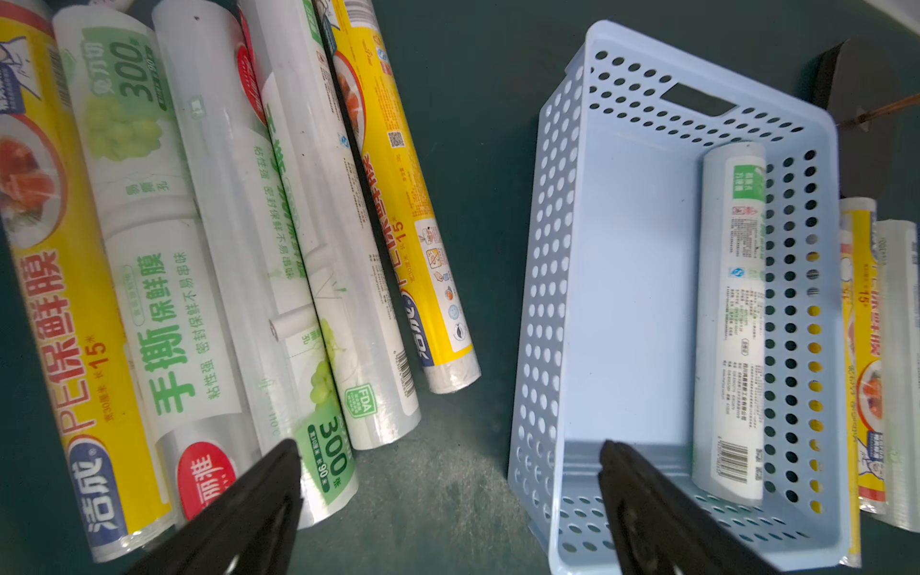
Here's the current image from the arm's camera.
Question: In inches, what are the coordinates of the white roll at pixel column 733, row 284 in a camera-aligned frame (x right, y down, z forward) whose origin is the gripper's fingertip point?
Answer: (9.6, -1.9, 7.4)

